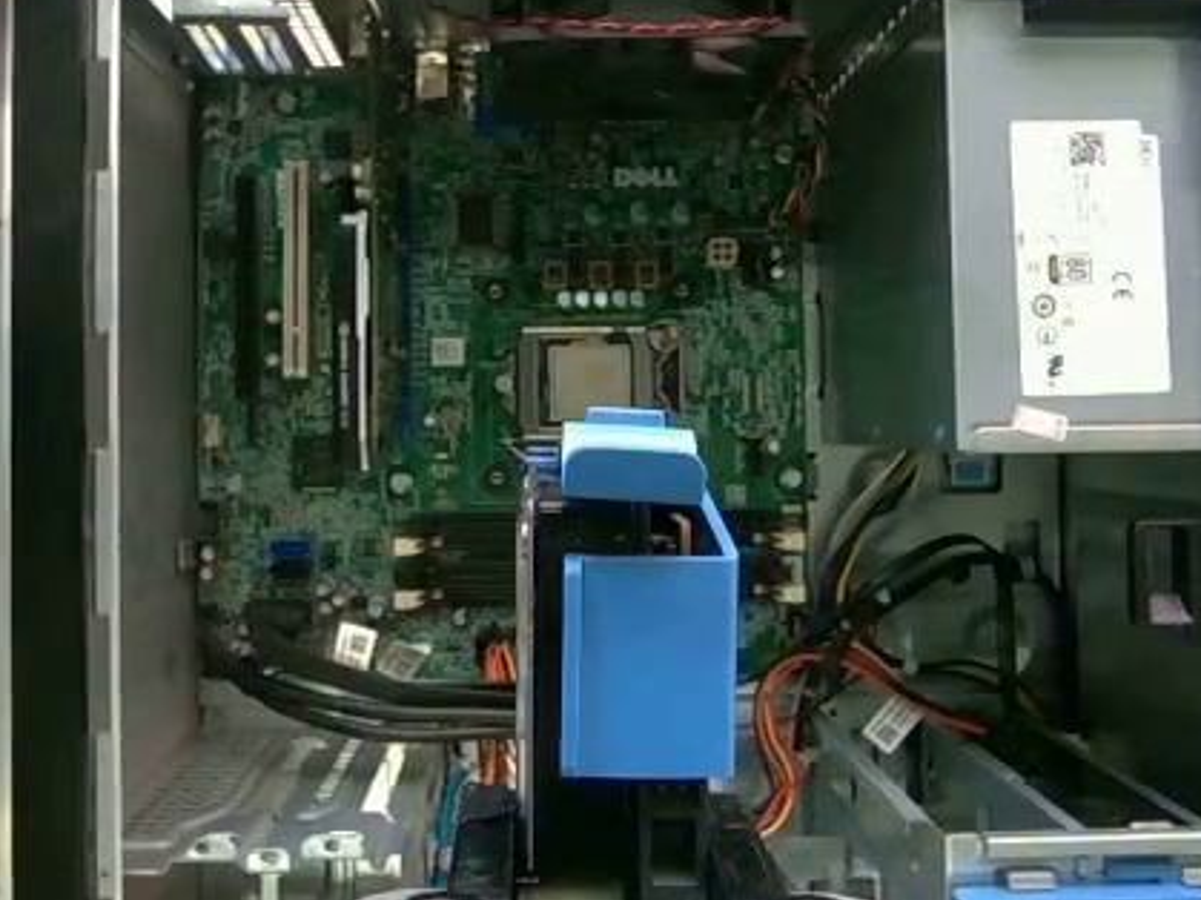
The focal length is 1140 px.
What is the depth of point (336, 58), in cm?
43.5
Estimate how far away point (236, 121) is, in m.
0.458
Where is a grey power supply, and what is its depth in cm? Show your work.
Location: (1056, 242)
Endpoints: (1027, 24), (1027, 451)
Size in the image = 451 - 24 = 427 px
Physical size ~ 12.2 cm
Depth = focal length * physical size / size in the image = 1140 * 12.2 / 427 = 32.6 cm
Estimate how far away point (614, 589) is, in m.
0.125
